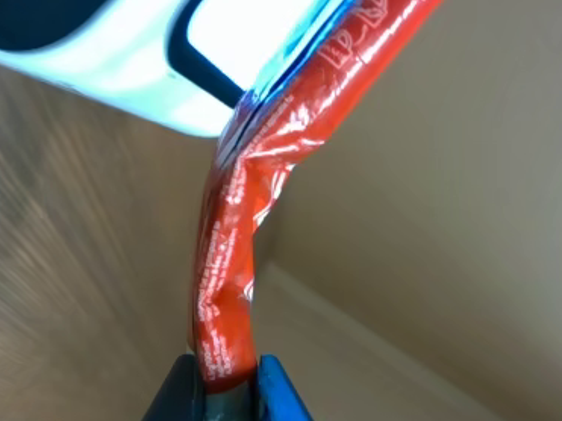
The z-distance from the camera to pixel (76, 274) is 25.3 cm.
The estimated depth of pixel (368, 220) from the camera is 59.0 cm.
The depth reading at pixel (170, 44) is 10.1 cm.
